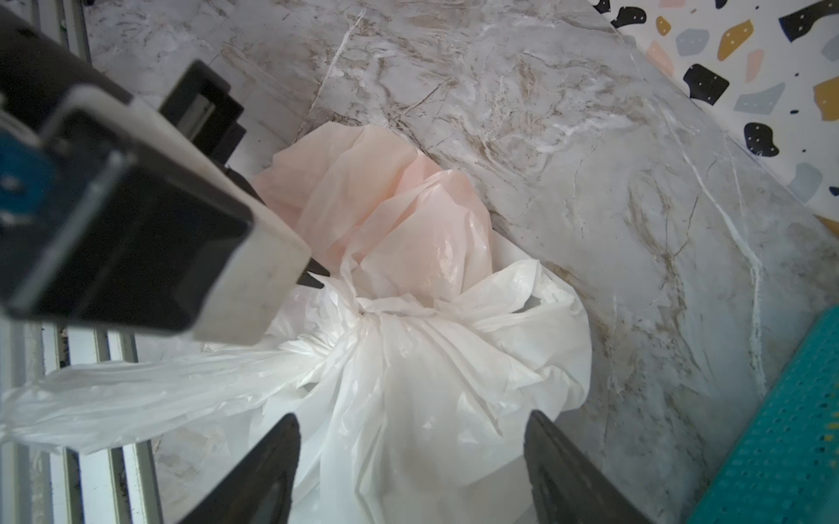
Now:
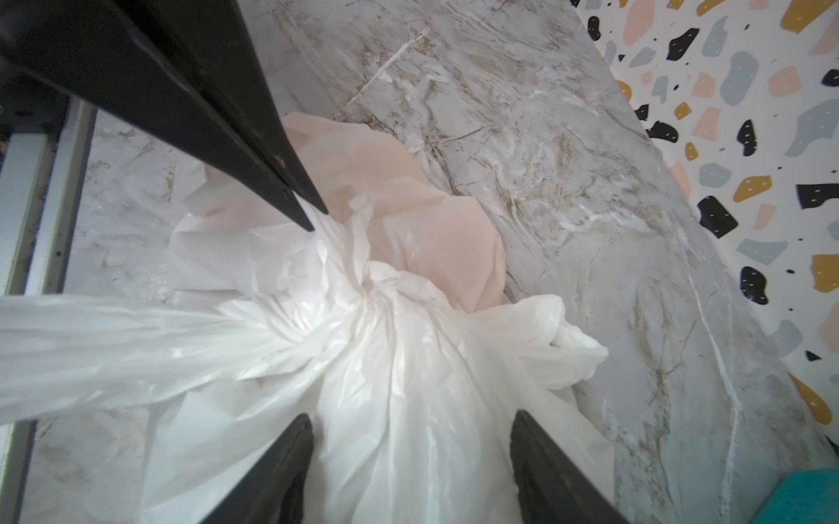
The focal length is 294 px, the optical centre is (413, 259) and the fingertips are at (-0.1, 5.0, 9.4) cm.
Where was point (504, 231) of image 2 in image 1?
[482, 175]
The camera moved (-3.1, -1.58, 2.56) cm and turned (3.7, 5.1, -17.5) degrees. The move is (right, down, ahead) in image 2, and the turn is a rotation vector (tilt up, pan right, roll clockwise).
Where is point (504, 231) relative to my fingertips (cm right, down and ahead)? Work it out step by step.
Same point in image 1: (482, 175)
Lens distortion: small, but non-square pixels can throw off triangulation
Depth by eye ≈ 32.6 cm
Right of the camera ≈ 10.1 cm
Down from the camera ≈ -2.9 cm
Offset = (right, down, depth) - fingertips = (10.1, -2.9, 32.6) - (-0.1, 5.0, 9.4) = (10.2, -7.9, 23.2) cm
Is that point where the fingertips would close? no
